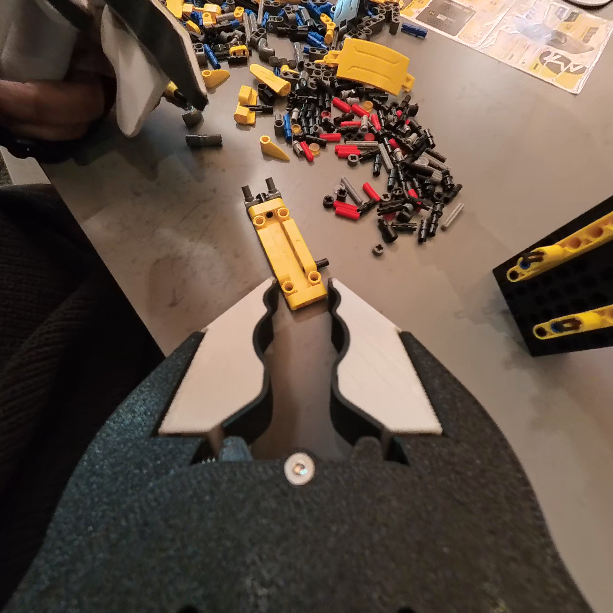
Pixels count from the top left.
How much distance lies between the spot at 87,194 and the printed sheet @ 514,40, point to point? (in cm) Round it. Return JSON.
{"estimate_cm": 39}
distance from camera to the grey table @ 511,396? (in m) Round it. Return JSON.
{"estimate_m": 0.14}
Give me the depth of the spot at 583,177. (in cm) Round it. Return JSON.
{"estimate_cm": 19}
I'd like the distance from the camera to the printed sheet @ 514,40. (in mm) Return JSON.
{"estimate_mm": 239}
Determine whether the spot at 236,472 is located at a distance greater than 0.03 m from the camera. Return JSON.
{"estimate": true}
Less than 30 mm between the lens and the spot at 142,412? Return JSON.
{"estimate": false}
